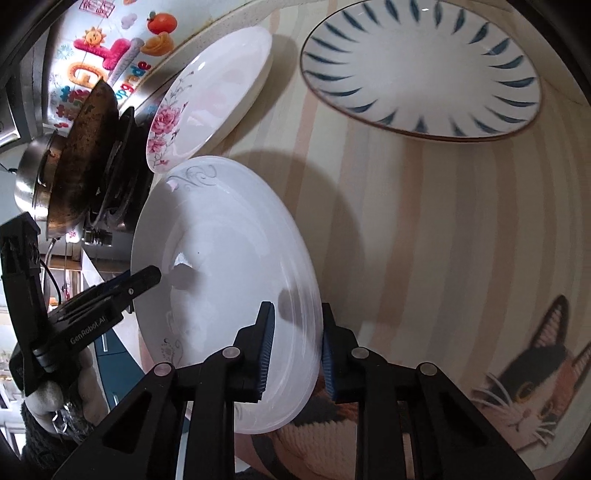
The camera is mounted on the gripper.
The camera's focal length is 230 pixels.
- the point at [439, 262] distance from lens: 105 millimetres
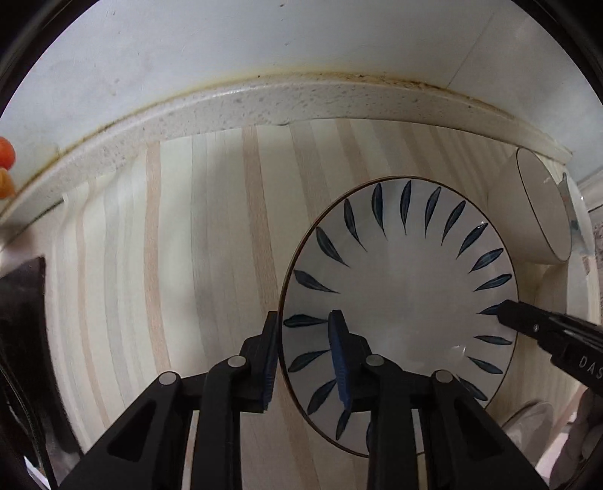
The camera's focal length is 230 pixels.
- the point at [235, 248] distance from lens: 148 millimetres
